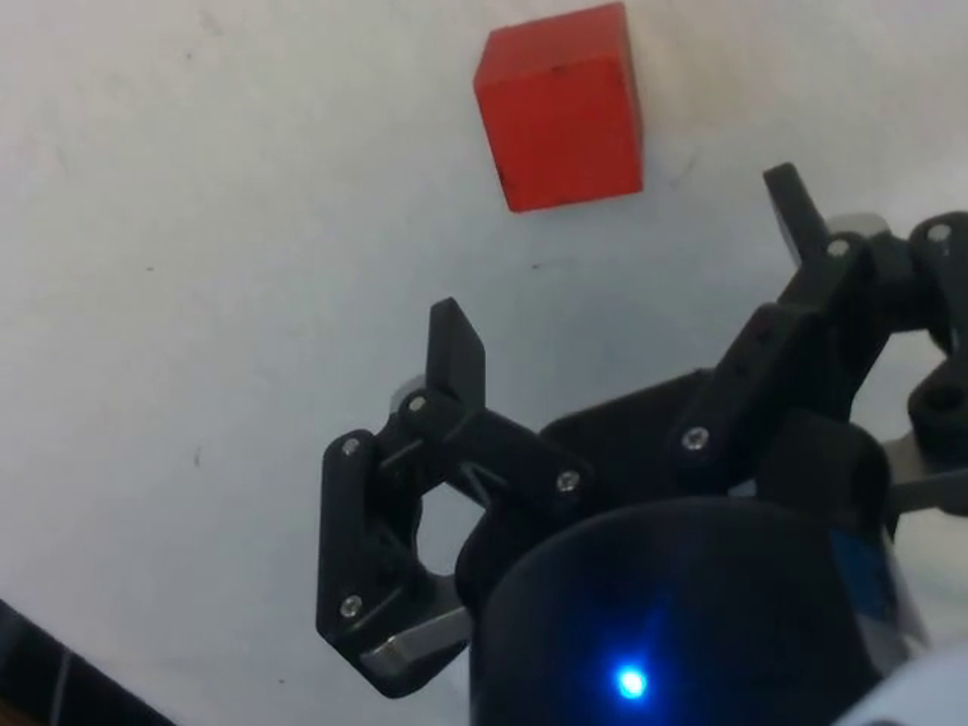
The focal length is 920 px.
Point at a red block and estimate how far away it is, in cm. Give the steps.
Pixel: (555, 76)
Edge pixels: (485, 121), (635, 96)
Size in the image = √((635 − 485)² + (121 − 96)²) = 152 px
True size ≈ 5.0 cm
Distance from the camera = focal length × true size / size in the image = 920 × 5.0 / 152 = 30.3 cm
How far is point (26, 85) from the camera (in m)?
0.376
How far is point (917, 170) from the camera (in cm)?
35.3
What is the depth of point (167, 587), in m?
0.584
